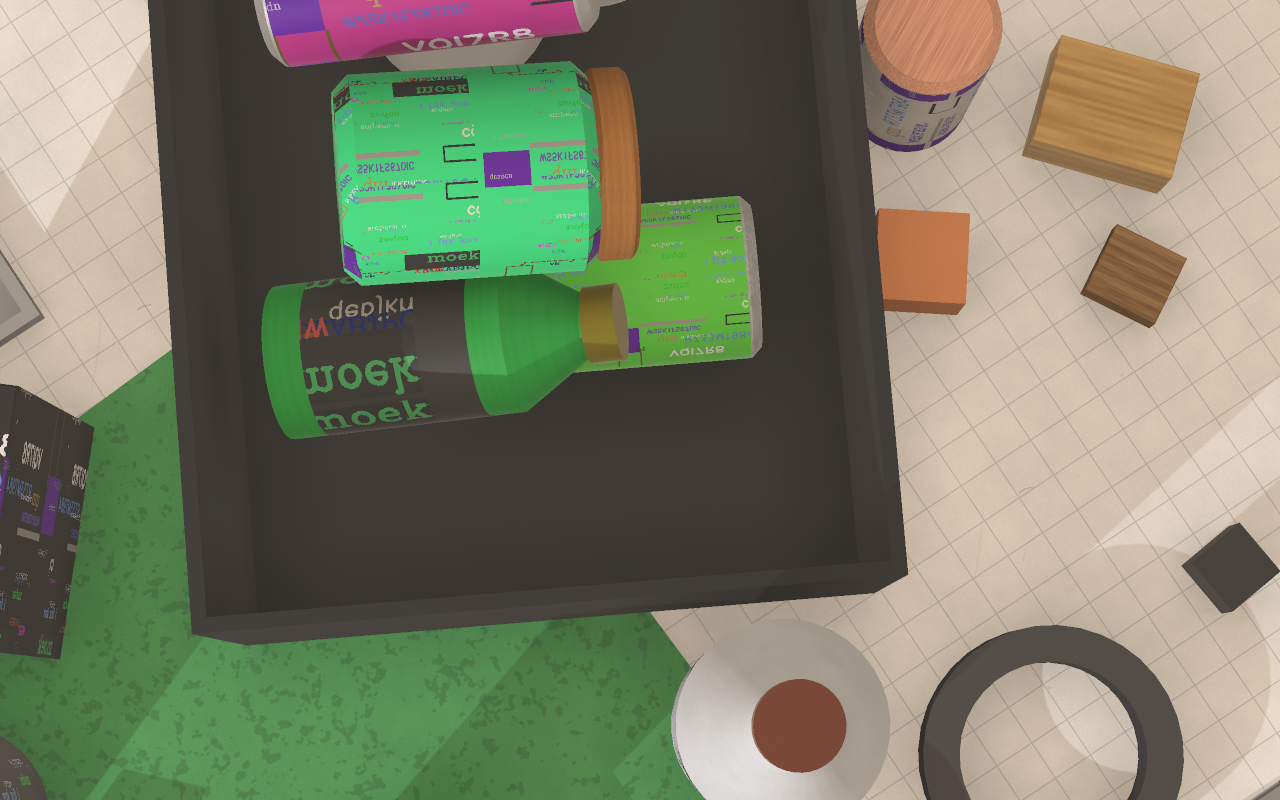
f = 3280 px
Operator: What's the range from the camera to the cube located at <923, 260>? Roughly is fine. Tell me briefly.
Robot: Depth: 1.3 m.
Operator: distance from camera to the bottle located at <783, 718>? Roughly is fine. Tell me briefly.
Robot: Roughly 1.1 m.
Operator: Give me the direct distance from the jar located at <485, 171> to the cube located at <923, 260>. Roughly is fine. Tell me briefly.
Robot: They're about 0.2 m apart.
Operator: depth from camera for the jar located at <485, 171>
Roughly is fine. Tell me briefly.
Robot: 1.2 m.
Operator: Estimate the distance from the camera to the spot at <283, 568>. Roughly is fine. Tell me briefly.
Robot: Around 1.4 m.
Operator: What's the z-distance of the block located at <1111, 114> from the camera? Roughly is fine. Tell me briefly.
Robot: 1.3 m, roughly.
